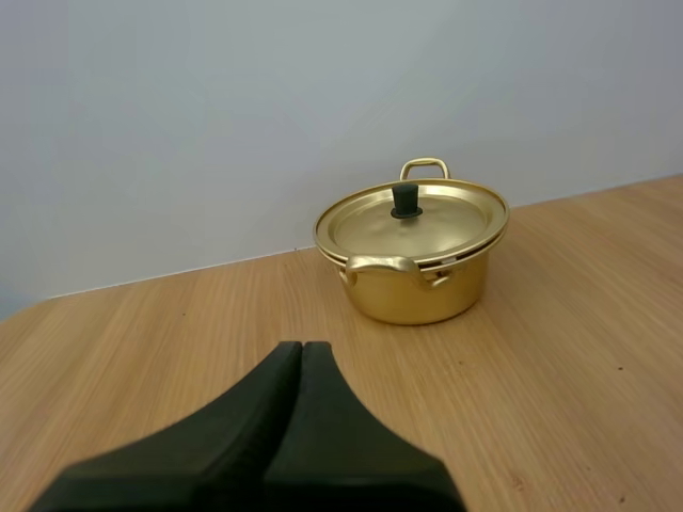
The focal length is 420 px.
Taking depth into account, pixel [100, 133] and pixel [632, 246] are 54.1 centimeters apart.
The Euclidean distance from pixel [433, 204] to pixel [335, 113] measures 14.8 centimeters.
Along the camera's viewing axis, pixel [632, 246] is 40.6 centimeters out.
Measured from the camera, the closer of pixel [69, 170] and pixel [328, 256] is pixel [328, 256].
The camera sees pixel [335, 113] at a depth of 43.9 centimeters.
distance from pixel [264, 169] to pixel [69, 170] is roughly 19.8 centimeters
The distance between the lens and pixel [433, 204] is 38.7 centimeters.
